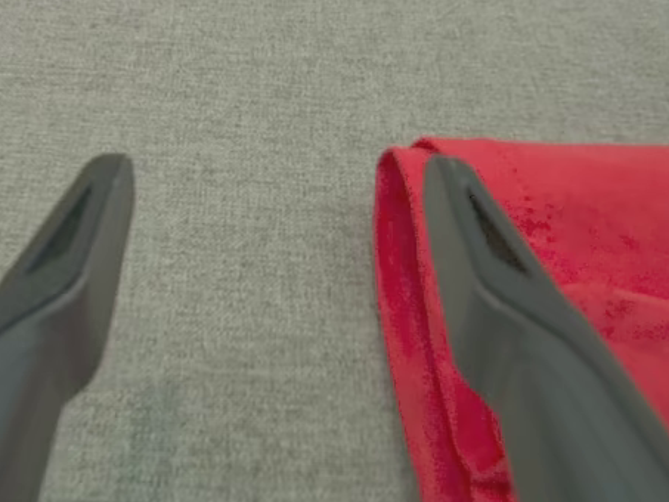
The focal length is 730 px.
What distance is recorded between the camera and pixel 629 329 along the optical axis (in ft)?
0.478

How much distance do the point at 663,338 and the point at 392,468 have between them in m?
0.057

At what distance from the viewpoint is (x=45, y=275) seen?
0.267 feet

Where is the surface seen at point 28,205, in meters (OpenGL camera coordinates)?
(-0.070, 0.010, -0.159)

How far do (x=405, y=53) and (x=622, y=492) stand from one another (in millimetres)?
160

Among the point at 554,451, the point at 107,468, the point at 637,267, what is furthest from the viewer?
the point at 637,267

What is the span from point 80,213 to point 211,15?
0.132m

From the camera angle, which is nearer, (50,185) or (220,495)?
(220,495)

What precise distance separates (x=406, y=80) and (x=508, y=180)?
5.7 centimetres

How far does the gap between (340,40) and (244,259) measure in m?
0.081

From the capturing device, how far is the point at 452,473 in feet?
0.451

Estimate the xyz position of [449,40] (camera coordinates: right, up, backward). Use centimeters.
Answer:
(3.5, 6.3, -21.3)

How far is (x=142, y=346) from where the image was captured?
147mm

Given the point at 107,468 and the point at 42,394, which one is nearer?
the point at 42,394

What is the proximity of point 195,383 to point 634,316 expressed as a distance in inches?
3.37

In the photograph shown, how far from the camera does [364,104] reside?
0.193 metres

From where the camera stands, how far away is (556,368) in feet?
0.252

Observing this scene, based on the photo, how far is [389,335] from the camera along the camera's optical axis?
0.152 m

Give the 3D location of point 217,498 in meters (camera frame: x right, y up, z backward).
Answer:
(-0.021, -0.044, -0.136)

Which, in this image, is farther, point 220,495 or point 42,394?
point 220,495

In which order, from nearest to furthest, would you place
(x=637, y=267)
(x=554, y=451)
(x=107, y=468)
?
(x=554, y=451) < (x=107, y=468) < (x=637, y=267)

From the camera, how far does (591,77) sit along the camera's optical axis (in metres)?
0.211

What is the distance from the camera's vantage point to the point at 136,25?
0.649 ft
